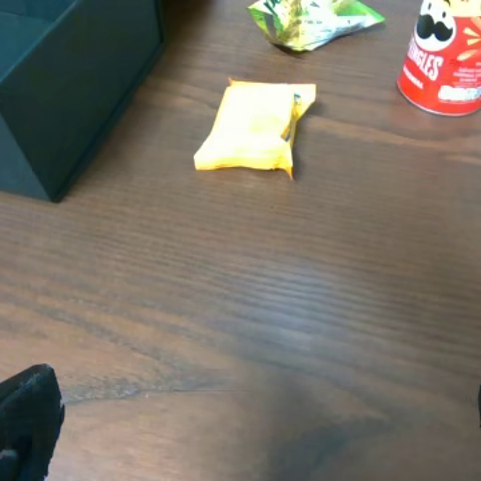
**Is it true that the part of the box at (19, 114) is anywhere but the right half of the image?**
yes

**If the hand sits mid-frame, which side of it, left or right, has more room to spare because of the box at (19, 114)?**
right

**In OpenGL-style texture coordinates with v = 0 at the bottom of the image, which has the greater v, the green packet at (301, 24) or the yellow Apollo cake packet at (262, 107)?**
the green packet

